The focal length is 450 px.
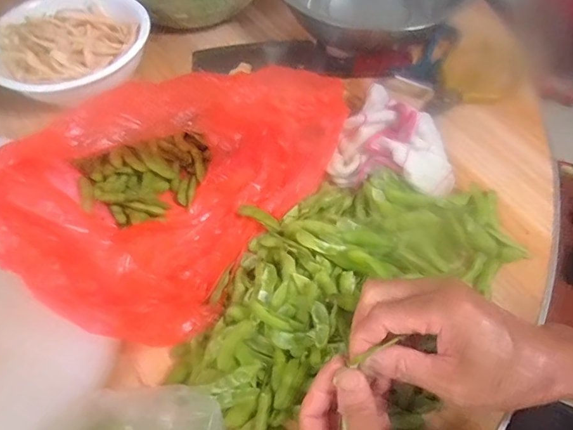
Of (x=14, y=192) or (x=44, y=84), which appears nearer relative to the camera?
(x=14, y=192)

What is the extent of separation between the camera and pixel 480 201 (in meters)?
0.454

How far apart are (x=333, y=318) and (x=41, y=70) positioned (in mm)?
426

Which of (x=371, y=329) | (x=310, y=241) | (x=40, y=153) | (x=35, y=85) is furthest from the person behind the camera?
(x=35, y=85)

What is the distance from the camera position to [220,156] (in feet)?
1.602

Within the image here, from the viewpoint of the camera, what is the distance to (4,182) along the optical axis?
0.305 meters

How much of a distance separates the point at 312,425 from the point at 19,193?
257 mm

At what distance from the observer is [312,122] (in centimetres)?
46.4

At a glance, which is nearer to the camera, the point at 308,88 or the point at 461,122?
the point at 308,88

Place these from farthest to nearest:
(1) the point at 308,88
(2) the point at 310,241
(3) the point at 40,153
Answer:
(1) the point at 308,88, (2) the point at 310,241, (3) the point at 40,153

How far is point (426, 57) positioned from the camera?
60.2 centimetres

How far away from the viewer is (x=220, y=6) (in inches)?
22.89

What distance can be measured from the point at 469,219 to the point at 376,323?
0.193 m

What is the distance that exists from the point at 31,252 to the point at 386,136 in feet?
1.114

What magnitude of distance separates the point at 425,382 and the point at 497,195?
26.1 centimetres

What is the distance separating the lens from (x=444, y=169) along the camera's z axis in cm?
45.7

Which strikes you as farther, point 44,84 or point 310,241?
point 44,84

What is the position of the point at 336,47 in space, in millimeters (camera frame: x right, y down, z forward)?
(68, -227, 604)

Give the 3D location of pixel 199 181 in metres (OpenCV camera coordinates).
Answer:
(-0.093, -0.036, 0.481)

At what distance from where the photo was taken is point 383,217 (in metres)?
0.423

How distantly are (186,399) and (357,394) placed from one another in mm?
134

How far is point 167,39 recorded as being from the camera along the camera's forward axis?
631 millimetres

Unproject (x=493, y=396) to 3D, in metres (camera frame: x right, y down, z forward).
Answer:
(0.125, 0.109, 0.268)
